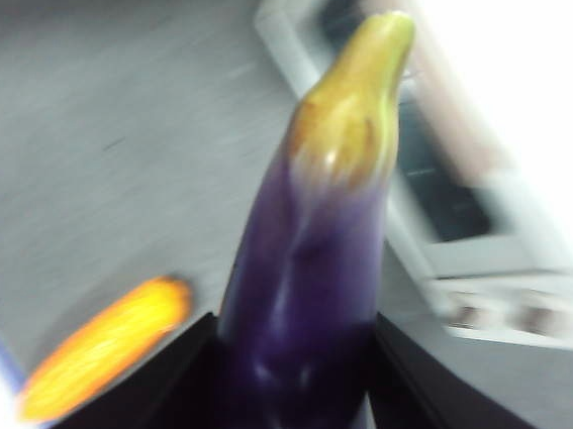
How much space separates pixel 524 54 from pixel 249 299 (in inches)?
9.79

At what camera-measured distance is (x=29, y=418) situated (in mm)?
320

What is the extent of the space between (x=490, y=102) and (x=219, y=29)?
0.906 feet

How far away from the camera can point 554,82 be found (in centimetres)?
26.6

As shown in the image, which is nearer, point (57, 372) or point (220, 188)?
point (57, 372)

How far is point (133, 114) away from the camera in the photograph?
1.326 ft

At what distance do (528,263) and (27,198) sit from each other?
0.378m

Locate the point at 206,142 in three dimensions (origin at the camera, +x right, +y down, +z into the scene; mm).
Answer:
(-74, -66, 421)

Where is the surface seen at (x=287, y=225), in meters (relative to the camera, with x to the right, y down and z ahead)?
(0.000, 0.002, 0.090)

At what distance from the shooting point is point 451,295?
0.406 metres

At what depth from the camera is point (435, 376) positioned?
8.5 centimetres

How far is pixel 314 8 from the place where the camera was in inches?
14.18

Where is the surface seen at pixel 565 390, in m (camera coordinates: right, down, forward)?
(0.309, 0.195, 0.505)

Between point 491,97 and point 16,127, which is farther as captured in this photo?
point 16,127

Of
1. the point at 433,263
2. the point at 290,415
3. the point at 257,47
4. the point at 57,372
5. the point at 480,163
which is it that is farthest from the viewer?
the point at 257,47

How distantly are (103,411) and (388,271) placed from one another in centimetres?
40.8

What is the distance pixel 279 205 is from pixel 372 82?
37 mm

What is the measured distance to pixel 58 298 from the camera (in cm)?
36.1

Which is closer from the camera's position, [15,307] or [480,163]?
[480,163]

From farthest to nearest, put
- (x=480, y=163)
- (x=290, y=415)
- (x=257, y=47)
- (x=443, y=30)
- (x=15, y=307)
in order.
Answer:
(x=257, y=47), (x=15, y=307), (x=480, y=163), (x=443, y=30), (x=290, y=415)

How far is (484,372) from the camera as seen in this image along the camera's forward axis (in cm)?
47.6

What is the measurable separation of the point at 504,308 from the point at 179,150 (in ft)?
0.990

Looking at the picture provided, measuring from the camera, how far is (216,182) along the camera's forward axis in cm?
41.8
